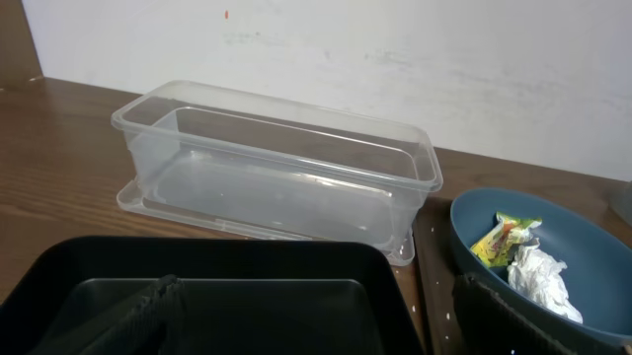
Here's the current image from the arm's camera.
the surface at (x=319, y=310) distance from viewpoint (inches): 10.9
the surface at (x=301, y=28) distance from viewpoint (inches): 20.7
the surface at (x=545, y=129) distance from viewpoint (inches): 23.0
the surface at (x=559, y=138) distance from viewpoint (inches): 23.2
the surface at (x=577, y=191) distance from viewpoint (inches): 21.7
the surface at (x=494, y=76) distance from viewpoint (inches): 21.4
